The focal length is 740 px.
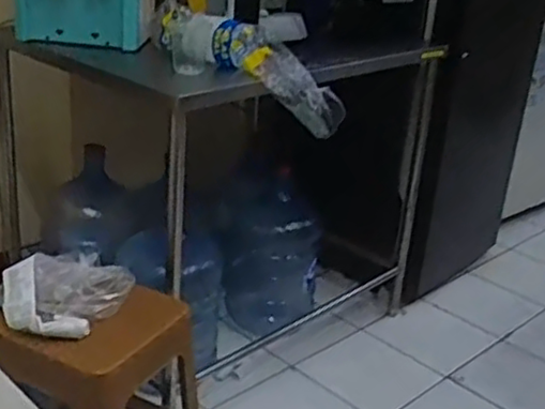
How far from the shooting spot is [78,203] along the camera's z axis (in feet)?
6.131

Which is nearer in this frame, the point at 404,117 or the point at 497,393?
the point at 497,393

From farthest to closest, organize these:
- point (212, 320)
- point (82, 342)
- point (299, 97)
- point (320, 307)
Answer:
1. point (320, 307)
2. point (212, 320)
3. point (299, 97)
4. point (82, 342)

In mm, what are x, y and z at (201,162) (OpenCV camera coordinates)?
(-182, -109, 1913)

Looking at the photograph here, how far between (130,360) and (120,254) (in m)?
0.536

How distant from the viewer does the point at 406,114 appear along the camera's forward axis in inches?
83.96

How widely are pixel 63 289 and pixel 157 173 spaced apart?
0.403 m

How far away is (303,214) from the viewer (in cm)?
196.7

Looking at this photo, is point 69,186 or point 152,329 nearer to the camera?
point 152,329

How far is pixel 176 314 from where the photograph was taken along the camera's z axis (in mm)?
1330

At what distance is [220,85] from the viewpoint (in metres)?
1.477

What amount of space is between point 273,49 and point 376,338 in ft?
2.774

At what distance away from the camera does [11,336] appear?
1189 mm

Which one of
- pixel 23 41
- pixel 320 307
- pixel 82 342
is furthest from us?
pixel 320 307

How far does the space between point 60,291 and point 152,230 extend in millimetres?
390

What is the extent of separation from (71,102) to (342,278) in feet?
2.761

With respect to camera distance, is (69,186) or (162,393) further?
(69,186)

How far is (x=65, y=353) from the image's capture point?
116.9 centimetres

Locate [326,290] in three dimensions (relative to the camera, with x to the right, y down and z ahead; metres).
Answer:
(0.143, 0.231, 1.993)

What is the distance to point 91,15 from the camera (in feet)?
4.991

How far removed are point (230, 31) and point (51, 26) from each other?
379 millimetres

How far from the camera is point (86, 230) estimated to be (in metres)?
1.828

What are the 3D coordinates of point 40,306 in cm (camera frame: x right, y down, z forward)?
(-38.4, 16.9, 122.2)
